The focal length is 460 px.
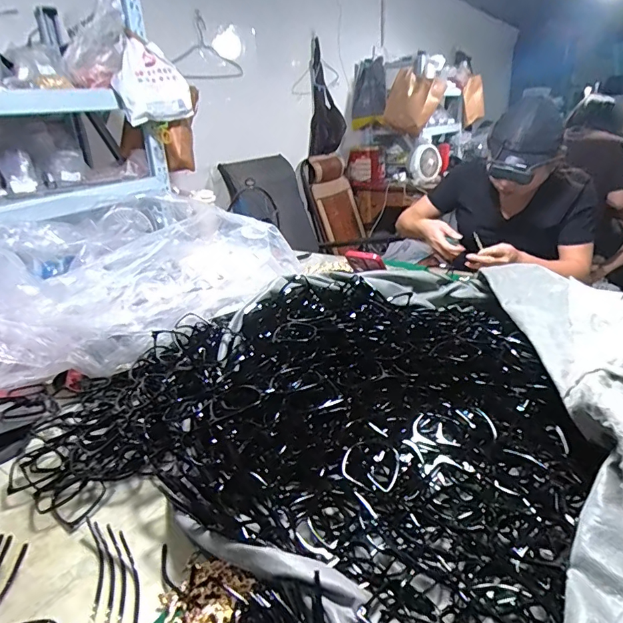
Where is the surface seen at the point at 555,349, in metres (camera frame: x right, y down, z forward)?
(0.324, 0.050, 0.604)

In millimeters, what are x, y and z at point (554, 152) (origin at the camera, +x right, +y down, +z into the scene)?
(637, -417, 1192)

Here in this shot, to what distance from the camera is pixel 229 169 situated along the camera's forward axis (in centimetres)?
210.7

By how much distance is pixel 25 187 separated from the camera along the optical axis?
1197mm

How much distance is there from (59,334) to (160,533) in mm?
408

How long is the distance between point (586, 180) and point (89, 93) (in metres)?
1.37

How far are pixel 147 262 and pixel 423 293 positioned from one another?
544mm

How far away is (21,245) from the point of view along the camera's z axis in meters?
0.92

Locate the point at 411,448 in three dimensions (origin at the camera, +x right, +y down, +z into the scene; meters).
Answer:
(0.116, 0.159, 0.528)

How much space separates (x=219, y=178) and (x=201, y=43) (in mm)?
556

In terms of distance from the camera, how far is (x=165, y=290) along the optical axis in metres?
0.79

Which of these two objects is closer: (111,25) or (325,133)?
(111,25)

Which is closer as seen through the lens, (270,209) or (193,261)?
(193,261)

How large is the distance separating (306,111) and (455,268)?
5.984 ft

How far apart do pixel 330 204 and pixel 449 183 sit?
4.719 feet

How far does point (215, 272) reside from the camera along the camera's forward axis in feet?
2.75

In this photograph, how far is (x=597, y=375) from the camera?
1.446ft

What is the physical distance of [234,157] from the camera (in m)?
2.36

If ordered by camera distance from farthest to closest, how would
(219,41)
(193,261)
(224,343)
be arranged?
(219,41)
(193,261)
(224,343)

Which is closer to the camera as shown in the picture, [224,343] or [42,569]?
[42,569]

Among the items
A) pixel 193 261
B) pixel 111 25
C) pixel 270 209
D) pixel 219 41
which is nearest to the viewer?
pixel 193 261

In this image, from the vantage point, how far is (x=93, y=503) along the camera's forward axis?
21.75 inches

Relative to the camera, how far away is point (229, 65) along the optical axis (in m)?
2.14
